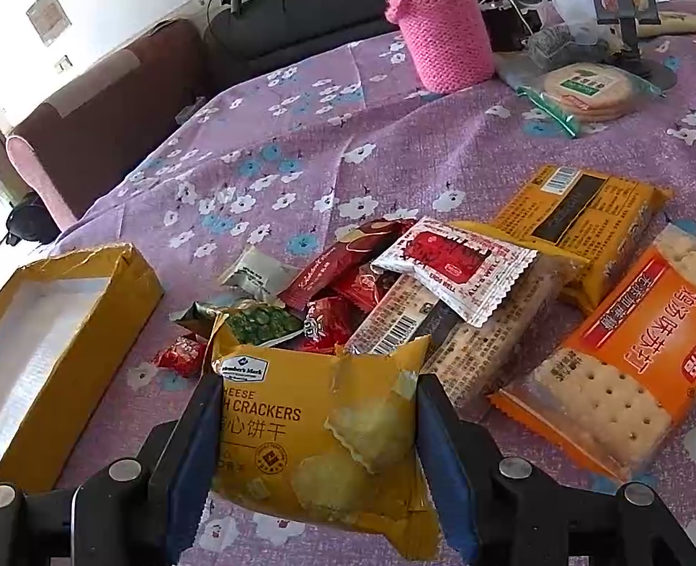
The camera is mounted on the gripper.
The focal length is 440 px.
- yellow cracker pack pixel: (326, 437)
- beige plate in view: NO
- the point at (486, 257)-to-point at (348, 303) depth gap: 5.0 cm
